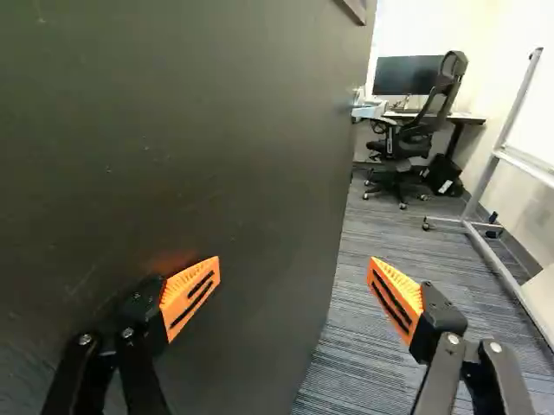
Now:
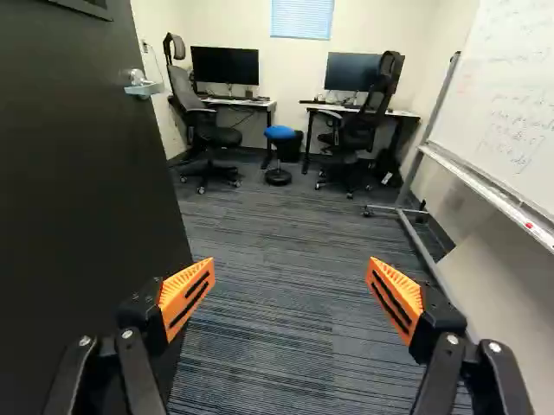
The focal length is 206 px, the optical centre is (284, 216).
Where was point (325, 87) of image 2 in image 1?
[374, 93]
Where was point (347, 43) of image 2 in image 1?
[397, 47]
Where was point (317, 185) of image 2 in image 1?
[365, 195]
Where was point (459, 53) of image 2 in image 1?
[540, 49]
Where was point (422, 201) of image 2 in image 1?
[493, 212]
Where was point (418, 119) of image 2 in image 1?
[483, 122]
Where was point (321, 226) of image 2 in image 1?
[375, 239]
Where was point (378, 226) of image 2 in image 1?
[442, 240]
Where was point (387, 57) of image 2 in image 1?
[450, 57]
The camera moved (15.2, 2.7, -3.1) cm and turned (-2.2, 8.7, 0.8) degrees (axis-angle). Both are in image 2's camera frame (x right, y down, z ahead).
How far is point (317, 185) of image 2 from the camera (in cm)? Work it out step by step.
In image 1: (365, 195)
Lens distortion: small
Without the rotation = (365, 195) rotated by (2.2, -8.7, -0.8) degrees = (331, 187)
Shift in x = 331 - 317 = 14 px
Pixels from centre = 331 - 284 = 47 px
Depth = (focal length * move right - pixels from centre * move ahead) / shift = (206 * 15.2 - 47 * (-3.1)) / 14 = (3131.2 - (-145.7)) / 14 = 3276.9 / 14 = 234.1 cm
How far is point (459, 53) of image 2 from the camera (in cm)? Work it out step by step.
In image 1: (540, 49)
Lens distortion: too large to triangulate
Depth by eye ≈ 126.2 cm
